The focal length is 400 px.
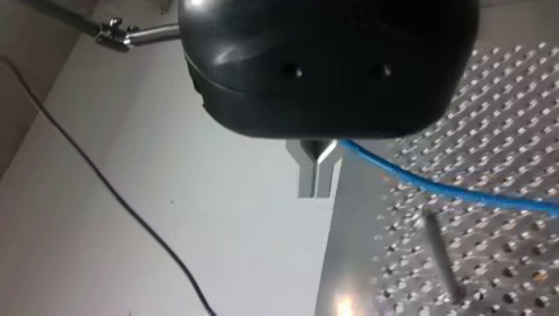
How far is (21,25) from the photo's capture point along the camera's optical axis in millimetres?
2169

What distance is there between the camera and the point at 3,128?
7.045 feet

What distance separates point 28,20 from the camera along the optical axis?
220.0 centimetres

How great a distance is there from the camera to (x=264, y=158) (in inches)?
50.20

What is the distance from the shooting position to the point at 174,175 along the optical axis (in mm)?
1444

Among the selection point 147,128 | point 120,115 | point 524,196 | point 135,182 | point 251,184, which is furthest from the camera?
point 120,115

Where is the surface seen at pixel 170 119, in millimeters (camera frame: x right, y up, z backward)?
(-460, 209, -1628)

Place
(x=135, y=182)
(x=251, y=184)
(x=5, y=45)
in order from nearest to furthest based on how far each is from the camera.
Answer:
(x=251, y=184) < (x=135, y=182) < (x=5, y=45)

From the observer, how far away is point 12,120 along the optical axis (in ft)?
7.150

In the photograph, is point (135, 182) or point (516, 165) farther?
point (135, 182)

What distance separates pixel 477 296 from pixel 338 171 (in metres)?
0.174

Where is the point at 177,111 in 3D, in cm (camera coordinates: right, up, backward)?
(-43.6, 24.3, -164.0)

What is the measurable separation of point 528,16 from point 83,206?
1588 millimetres

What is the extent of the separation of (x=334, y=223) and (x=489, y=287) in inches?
5.59

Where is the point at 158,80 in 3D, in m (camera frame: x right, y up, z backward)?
(-0.562, 0.403, -1.805)

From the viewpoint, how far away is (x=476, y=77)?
0.406m

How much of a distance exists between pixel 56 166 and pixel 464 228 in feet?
6.200

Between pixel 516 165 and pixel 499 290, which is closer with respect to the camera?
pixel 499 290

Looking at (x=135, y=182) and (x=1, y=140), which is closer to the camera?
(x=135, y=182)

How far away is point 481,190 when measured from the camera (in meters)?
0.349

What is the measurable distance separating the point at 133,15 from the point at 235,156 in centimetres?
136.0

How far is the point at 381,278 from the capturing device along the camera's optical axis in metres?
0.347

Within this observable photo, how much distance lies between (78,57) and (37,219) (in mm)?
1015
